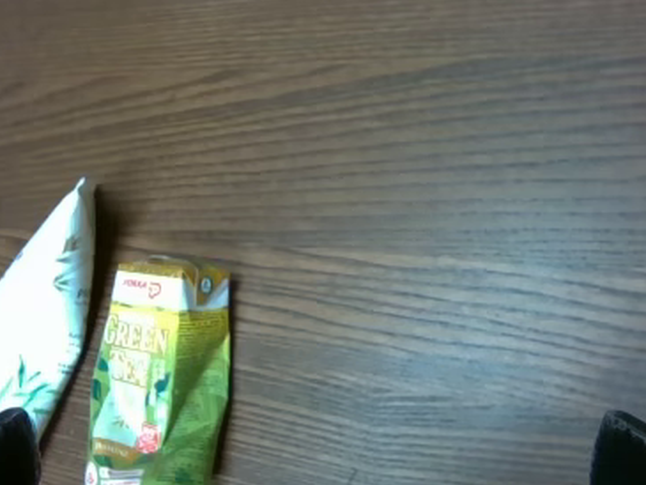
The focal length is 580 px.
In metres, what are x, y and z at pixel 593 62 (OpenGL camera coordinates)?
(0.150, 0.100, -0.318)

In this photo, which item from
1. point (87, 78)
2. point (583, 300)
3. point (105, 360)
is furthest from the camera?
point (87, 78)

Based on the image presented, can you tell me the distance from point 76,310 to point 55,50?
8.97 inches

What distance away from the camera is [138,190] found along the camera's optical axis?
383 millimetres

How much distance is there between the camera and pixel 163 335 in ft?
0.983

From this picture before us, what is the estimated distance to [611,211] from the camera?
0.296 meters

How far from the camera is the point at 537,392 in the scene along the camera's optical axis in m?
0.285

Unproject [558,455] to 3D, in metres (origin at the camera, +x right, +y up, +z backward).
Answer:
(0.112, -0.101, -0.276)

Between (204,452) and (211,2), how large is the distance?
0.302 meters

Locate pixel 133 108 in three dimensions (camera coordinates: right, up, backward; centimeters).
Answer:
(-13.4, 9.5, -40.2)

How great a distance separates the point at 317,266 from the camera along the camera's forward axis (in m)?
0.333

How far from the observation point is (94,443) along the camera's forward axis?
297 mm

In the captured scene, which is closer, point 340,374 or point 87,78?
point 340,374

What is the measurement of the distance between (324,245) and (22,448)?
0.252 meters

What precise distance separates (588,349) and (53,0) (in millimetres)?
461

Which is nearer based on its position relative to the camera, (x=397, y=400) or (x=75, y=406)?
(x=397, y=400)

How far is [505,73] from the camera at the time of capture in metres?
0.331

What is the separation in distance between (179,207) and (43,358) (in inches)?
4.73

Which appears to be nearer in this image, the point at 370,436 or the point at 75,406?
the point at 370,436

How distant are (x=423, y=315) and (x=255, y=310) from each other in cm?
9.8

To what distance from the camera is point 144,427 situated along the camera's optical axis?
0.299 metres

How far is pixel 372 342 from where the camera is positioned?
1.029ft

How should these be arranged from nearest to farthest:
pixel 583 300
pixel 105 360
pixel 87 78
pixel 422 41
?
pixel 583 300, pixel 105 360, pixel 422 41, pixel 87 78
